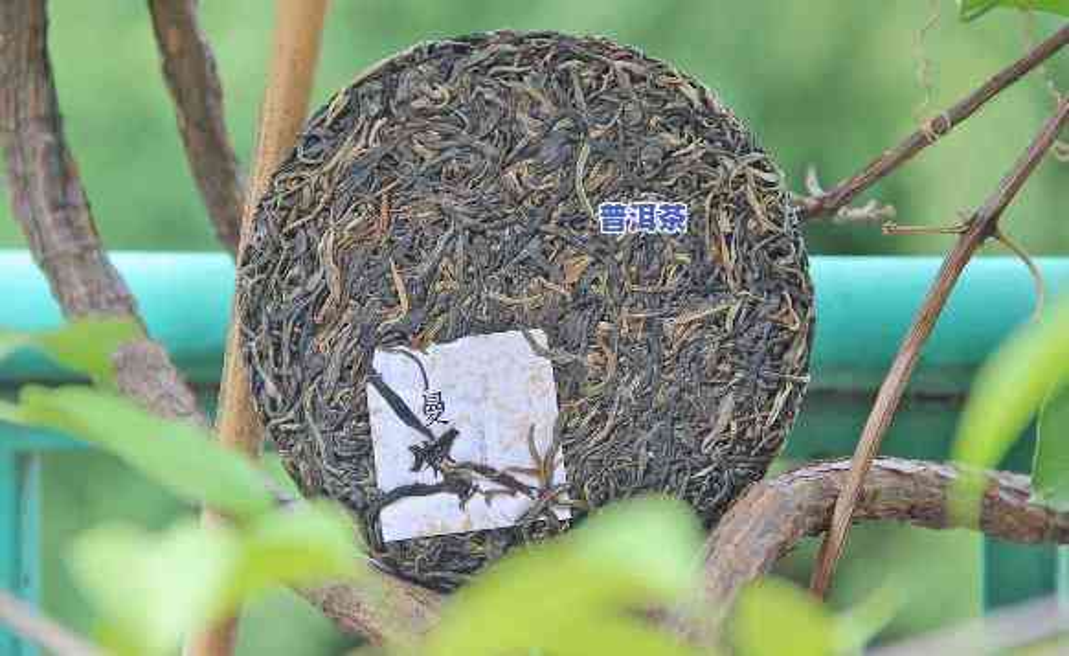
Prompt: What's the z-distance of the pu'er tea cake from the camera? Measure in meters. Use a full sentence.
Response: The pu'er tea cake is at a depth of 0.745 m.

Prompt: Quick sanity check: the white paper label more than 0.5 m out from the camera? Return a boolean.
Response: True

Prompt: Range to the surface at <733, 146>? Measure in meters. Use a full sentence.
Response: The surface at <733, 146> is at a depth of 0.746 m.

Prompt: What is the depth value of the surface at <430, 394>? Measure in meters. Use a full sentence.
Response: Along the camera's viewing axis, the surface at <430, 394> is 0.740 m out.

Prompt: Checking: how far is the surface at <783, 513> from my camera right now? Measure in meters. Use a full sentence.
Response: The distance from the camera to the surface at <783, 513> comes out to 0.729 m.

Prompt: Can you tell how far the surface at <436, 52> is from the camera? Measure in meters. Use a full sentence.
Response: From the lens, the surface at <436, 52> is about 0.735 m away.

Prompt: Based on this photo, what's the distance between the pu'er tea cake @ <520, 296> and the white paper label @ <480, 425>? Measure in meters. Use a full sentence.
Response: The actual distance between the pu'er tea cake @ <520, 296> and the white paper label @ <480, 425> is close to 0.047 m.

